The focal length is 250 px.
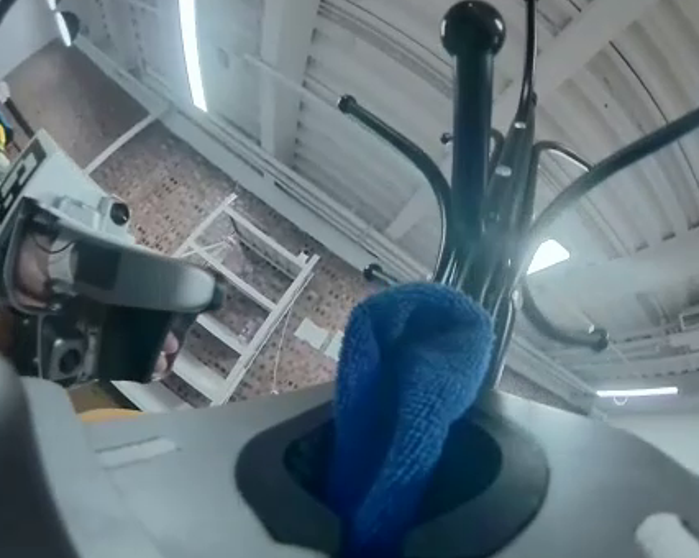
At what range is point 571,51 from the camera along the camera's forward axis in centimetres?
53.5

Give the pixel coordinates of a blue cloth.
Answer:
[412, 381]

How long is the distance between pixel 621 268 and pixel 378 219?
8.020 feet

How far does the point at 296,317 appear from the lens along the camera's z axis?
2.531 meters

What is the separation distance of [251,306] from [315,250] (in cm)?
87.5

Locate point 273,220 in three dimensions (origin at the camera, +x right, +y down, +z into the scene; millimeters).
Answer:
(-850, -625, 2698)

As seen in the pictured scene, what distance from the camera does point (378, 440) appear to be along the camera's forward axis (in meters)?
0.072

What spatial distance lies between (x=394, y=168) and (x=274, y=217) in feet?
4.700

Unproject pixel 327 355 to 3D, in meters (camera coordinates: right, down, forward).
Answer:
(-0.234, 0.769, 2.516)

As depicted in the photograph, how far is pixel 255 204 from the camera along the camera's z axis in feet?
8.820

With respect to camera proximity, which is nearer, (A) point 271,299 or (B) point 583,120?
(B) point 583,120

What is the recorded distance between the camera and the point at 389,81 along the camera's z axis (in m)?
1.381

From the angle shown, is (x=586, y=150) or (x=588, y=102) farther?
(x=586, y=150)

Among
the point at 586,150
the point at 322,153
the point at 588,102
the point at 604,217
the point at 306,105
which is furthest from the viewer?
the point at 322,153

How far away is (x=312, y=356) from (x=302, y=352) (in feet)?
0.355

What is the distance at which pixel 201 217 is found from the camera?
98.81 inches

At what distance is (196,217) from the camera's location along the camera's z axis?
2498 mm

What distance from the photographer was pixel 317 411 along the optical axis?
3.22 inches
